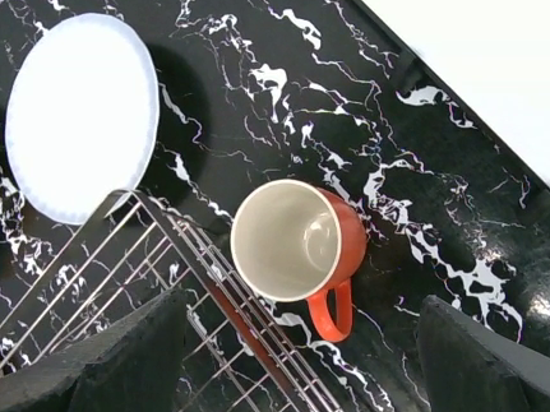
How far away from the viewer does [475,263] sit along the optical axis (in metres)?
0.38

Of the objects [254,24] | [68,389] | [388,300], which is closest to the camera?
[68,389]

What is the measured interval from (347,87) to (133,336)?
0.36 meters

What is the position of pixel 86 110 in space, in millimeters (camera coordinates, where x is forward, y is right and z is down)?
(543, -197, -99)

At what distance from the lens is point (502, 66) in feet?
1.10

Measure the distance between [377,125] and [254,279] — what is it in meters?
0.17

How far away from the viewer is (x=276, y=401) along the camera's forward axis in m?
0.44

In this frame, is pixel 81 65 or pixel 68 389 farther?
pixel 81 65

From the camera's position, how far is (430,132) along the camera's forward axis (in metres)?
0.40

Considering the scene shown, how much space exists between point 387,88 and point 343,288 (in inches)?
6.70

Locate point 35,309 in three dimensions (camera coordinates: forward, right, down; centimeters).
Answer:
(58.3, -27.7, 12.0)

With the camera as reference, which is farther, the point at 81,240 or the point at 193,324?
the point at 81,240

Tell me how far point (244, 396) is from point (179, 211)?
189 millimetres

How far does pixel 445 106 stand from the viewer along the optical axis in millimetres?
396

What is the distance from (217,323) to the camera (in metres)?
0.47

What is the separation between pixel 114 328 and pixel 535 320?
336mm

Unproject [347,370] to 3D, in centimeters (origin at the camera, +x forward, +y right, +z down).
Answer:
(41.4, 6.2, 14.0)

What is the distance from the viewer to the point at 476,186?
38.1 centimetres

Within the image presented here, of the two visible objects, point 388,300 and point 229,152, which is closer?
point 388,300

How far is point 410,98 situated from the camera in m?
0.41

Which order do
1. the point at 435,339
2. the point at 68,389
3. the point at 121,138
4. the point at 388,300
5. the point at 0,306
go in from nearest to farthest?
the point at 68,389
the point at 435,339
the point at 388,300
the point at 121,138
the point at 0,306

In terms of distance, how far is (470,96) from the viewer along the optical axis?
0.36 metres
